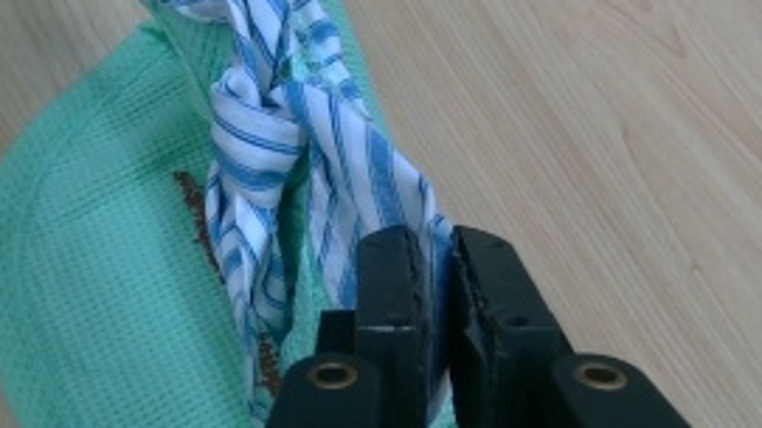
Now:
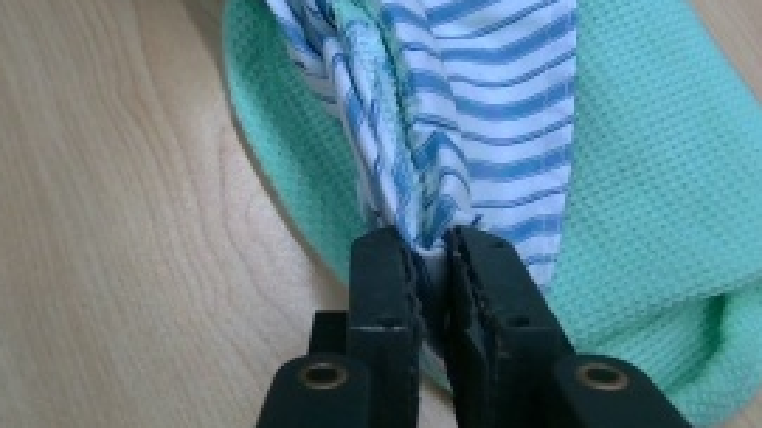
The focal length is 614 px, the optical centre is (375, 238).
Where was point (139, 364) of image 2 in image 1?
out of view
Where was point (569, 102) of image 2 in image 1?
hidden
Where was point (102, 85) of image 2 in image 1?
out of view
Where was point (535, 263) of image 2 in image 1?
out of view
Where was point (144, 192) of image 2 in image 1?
out of view
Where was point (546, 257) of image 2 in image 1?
out of view
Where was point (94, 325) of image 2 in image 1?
out of view
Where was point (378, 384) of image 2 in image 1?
on the gripper
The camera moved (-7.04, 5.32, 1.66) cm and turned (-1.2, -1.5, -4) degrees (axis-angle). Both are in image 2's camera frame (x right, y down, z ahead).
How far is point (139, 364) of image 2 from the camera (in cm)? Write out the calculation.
In image 1: out of view, so can't triangulate
Depth by eye ≈ 12.8 cm
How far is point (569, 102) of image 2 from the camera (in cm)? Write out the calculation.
In image 1: hidden, so can't triangulate
Depth by eye ≈ 14.7 cm
